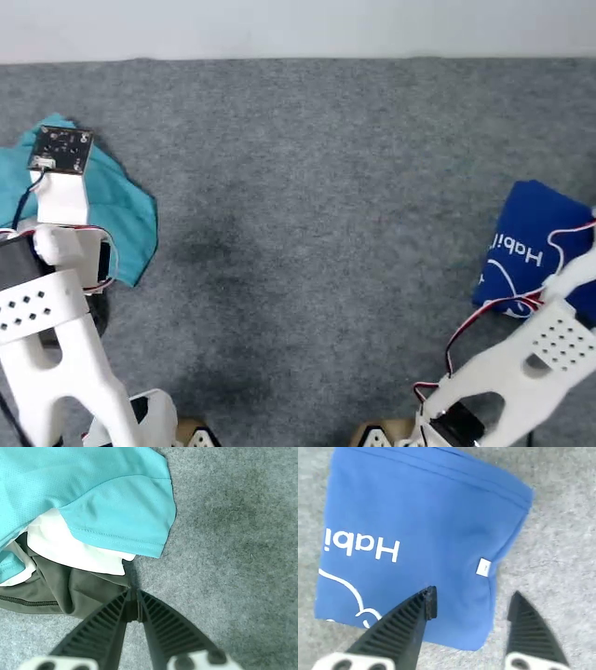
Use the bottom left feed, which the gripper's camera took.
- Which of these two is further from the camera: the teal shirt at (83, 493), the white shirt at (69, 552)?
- The white shirt.
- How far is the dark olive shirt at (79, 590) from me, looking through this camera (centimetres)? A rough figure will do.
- 23 cm.
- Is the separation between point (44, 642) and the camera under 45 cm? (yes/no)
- Yes.
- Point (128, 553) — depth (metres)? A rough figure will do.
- 0.24 m.
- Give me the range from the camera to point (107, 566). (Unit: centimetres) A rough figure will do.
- 23 cm.
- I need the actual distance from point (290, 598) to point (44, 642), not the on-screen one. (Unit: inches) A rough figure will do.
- 12 in.
